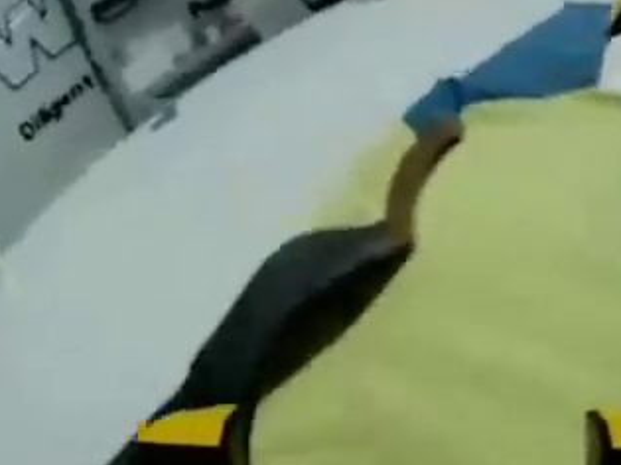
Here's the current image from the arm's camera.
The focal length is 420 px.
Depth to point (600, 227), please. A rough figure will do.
19 cm

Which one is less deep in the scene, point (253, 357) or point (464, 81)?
Point (253, 357)

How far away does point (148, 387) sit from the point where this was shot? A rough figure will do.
26 cm

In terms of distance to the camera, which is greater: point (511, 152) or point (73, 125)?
Point (73, 125)

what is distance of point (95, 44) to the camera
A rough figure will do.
163 cm

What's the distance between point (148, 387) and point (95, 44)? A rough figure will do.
191 cm

